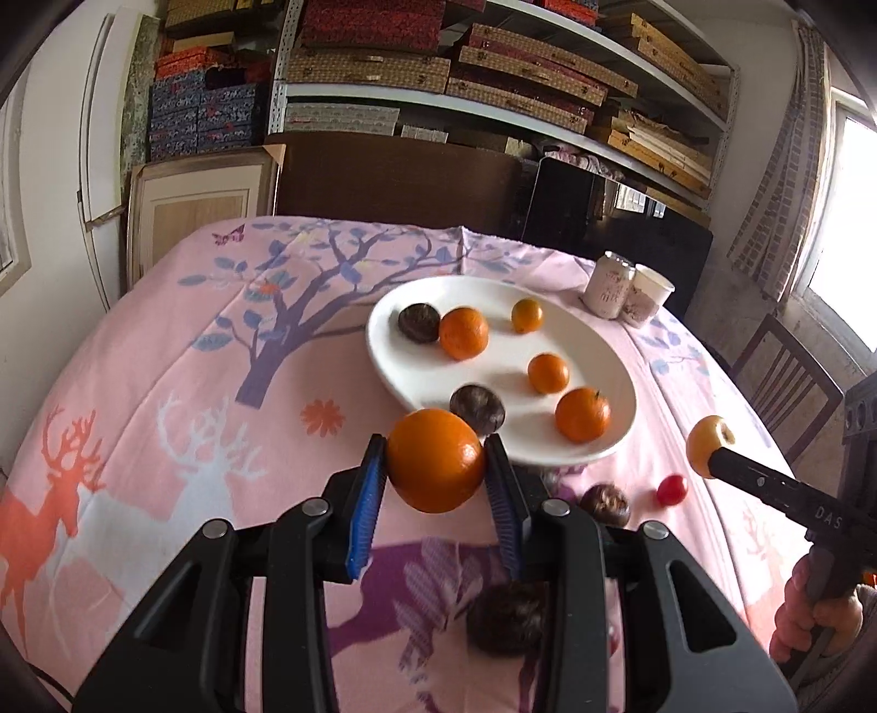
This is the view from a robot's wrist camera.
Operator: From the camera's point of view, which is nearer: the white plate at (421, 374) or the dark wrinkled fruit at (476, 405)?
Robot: dark wrinkled fruit
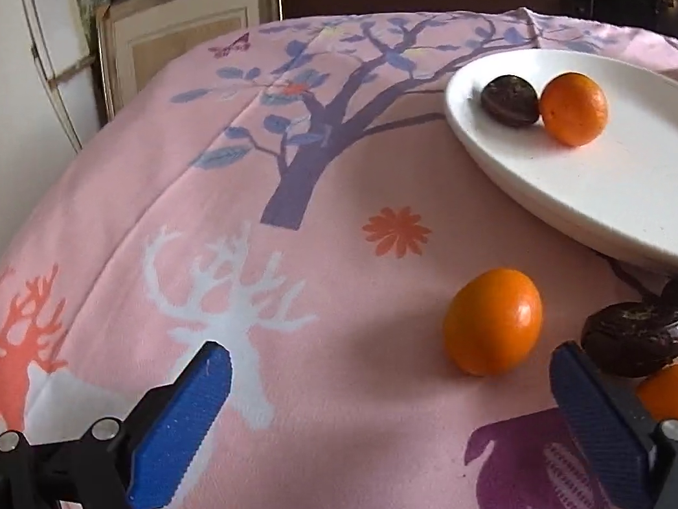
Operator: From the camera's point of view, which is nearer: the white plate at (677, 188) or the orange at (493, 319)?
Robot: orange
